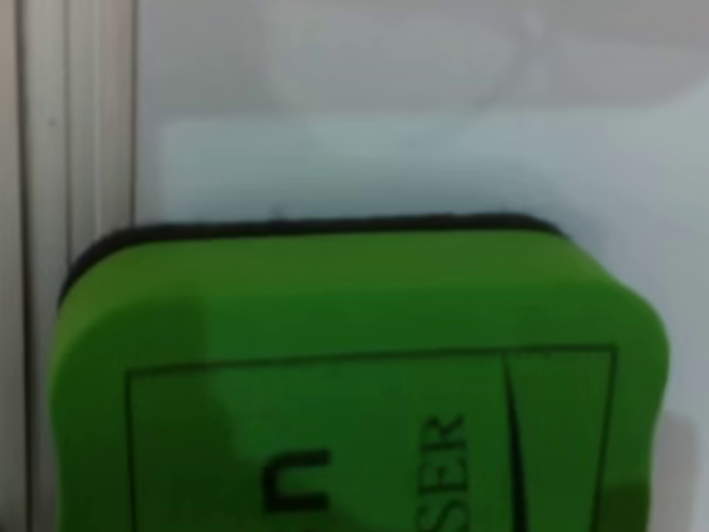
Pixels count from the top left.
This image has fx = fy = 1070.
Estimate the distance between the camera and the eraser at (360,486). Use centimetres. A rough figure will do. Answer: The eraser at (360,486) appears at a camera distance of 9 cm.
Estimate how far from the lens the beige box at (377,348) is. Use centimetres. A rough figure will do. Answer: I don't see the beige box anywhere in the frame.
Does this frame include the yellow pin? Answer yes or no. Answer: No.
